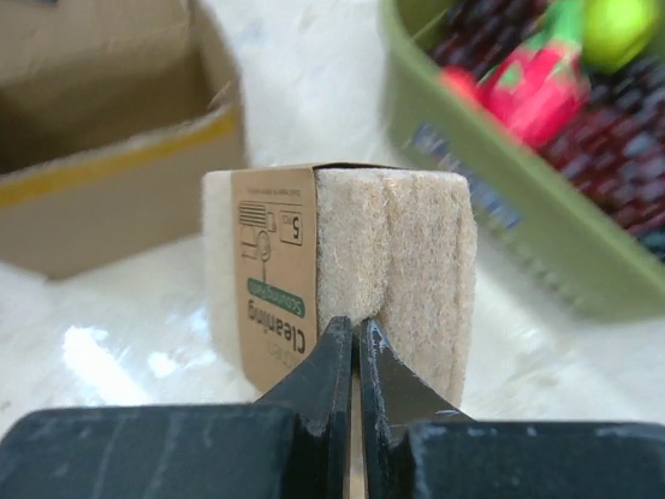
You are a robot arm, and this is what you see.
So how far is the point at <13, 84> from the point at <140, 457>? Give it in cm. 40.9 cm
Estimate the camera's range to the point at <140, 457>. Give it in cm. 3.3 cm
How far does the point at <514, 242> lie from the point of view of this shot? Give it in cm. 43.5 cm
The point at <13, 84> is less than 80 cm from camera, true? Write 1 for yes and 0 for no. 1
